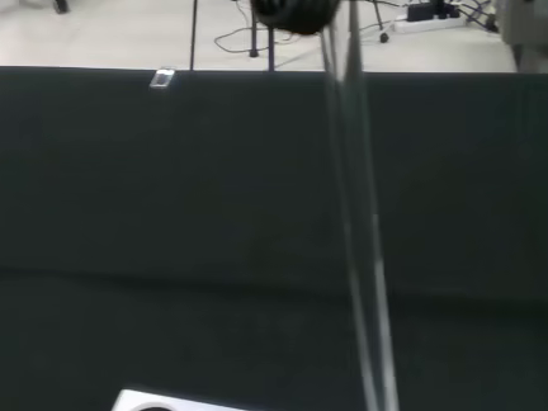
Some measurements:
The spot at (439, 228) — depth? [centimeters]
around 61.0 cm

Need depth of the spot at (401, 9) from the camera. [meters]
around 2.593 m

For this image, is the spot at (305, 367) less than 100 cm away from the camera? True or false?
true

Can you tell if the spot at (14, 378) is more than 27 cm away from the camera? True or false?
true

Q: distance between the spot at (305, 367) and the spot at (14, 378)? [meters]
around 0.190 m

